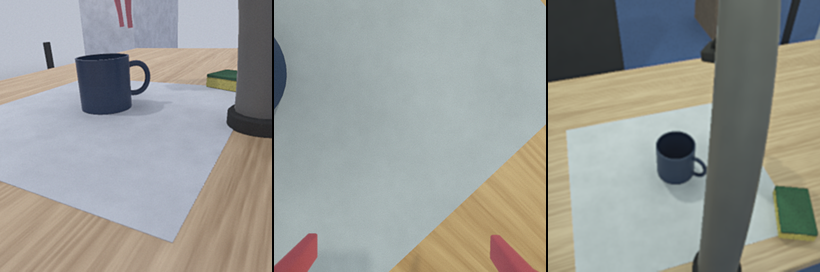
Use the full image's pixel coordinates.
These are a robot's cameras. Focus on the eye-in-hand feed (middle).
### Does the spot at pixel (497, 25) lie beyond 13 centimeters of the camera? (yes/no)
yes

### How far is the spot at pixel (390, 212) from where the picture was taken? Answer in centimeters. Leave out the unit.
24.7

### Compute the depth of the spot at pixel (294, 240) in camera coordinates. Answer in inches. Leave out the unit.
9.7

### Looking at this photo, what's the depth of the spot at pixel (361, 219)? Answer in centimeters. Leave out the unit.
24.7

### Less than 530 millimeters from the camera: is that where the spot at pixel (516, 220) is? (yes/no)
yes

